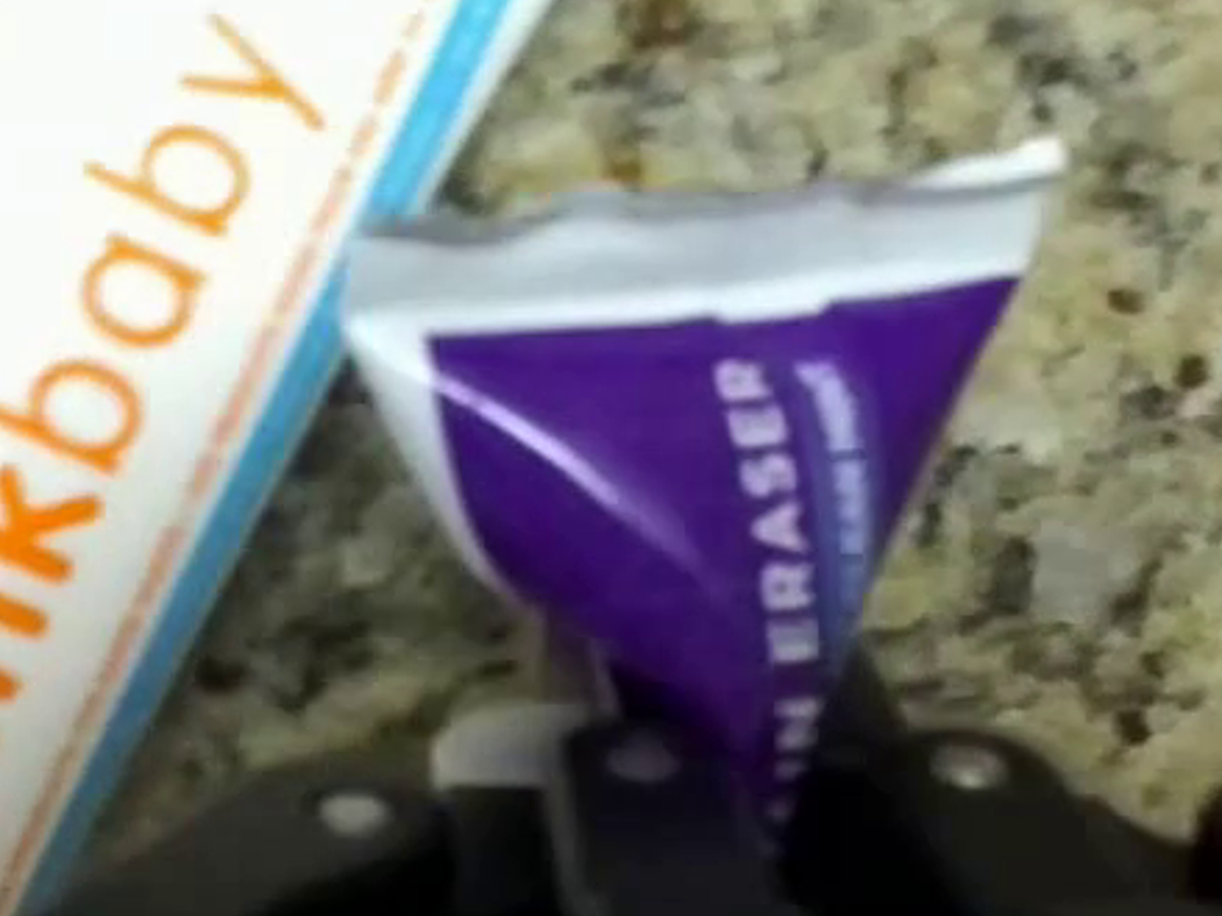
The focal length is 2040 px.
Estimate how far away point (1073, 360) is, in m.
0.20
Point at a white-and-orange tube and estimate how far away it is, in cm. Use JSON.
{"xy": [51, 354], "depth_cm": 17.2}
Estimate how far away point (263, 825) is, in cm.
11.9
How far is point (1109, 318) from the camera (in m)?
0.20
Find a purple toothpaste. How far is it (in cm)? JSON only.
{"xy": [691, 477], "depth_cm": 13.0}
